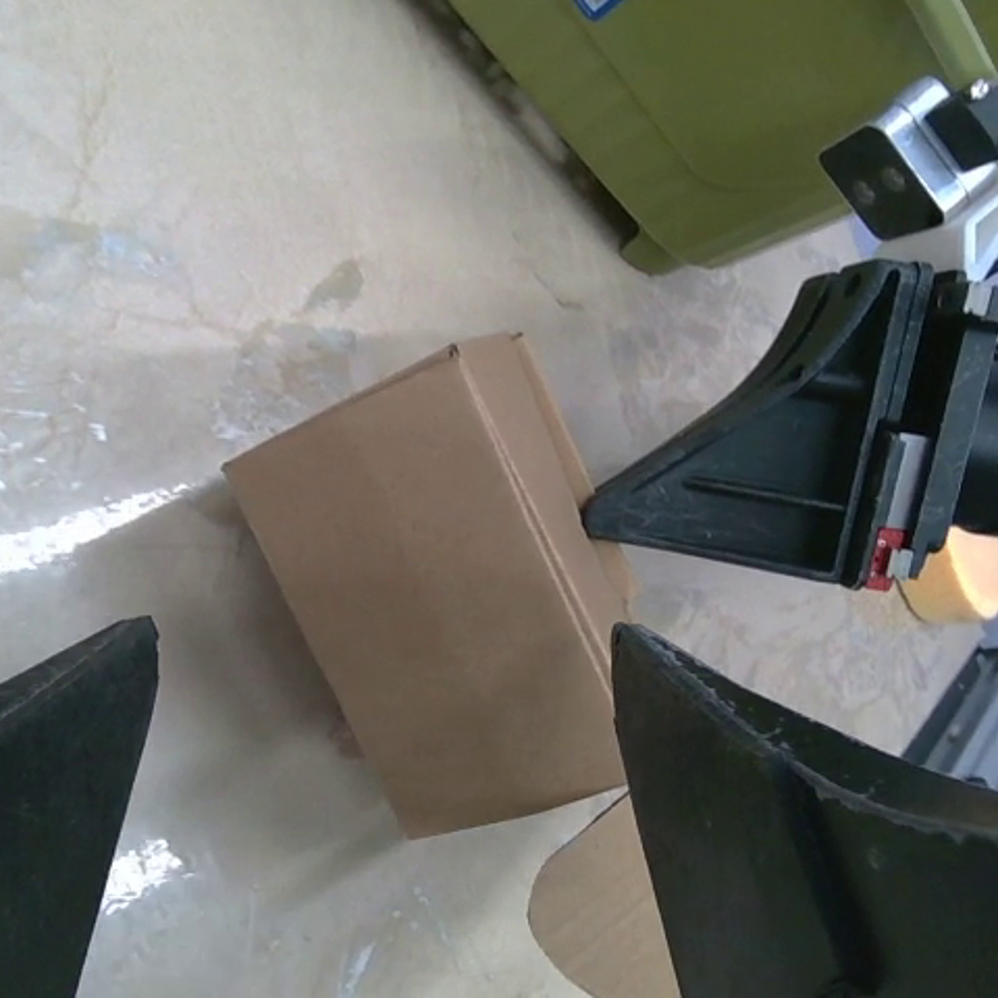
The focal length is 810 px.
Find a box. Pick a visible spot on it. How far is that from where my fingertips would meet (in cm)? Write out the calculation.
Where the fingertips would meet: at (380, 639), depth ≈ 14.8 cm
Box: at (456, 601), depth ≈ 18.9 cm
Ahead = object depth - fingertip depth = 18.9 - 14.8 = 4.1 cm
Right of the fingertips ≈ 1.5 cm
Down from the fingertips ≈ -0.2 cm
Distance = √(ahead² + right² + down²) = √(4.1² + 1.5² + (-0.2)²) = 4.4 cm
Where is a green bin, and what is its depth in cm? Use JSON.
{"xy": [699, 109], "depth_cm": 32.7}
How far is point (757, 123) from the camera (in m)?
0.323
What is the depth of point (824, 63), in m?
0.294
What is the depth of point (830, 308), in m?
0.253
